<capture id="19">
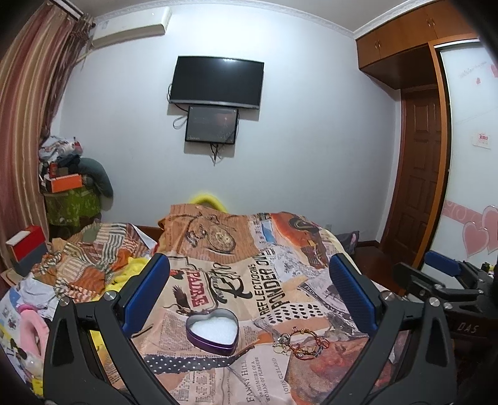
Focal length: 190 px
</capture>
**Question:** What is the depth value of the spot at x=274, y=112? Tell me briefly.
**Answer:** Somewhere near 1.50 m.

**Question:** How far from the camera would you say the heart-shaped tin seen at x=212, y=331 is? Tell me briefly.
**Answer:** Depth: 0.29 m.

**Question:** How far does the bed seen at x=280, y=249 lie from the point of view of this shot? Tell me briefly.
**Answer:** 0.66 m or so.

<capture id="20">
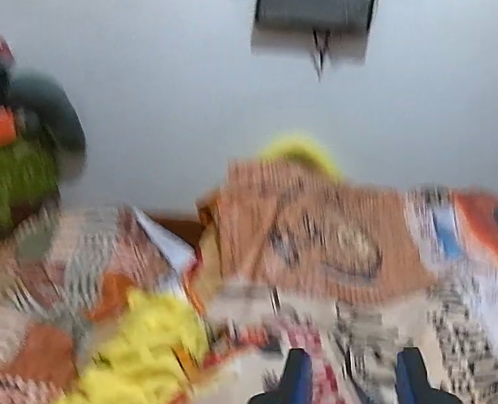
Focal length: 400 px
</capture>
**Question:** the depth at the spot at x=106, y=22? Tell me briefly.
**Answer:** Close to 1.43 m.

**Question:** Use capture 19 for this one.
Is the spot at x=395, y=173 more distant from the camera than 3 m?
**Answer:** no

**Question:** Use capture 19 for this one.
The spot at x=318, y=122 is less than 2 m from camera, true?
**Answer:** yes

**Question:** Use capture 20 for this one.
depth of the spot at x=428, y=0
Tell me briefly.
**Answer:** The spot at x=428, y=0 sits about 1.24 m away.

